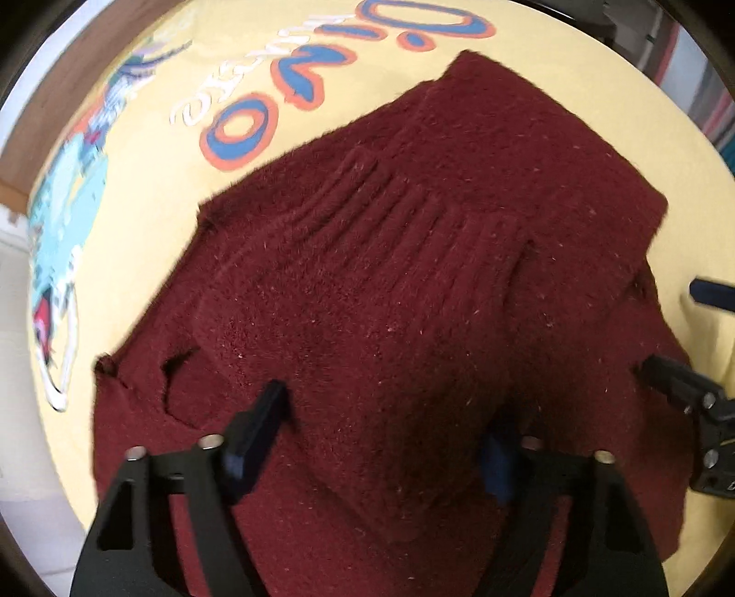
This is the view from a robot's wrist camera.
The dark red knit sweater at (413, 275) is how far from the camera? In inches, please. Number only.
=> 4.3
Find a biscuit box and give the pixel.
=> biscuit box not visible
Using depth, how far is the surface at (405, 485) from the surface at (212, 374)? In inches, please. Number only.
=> 4.2
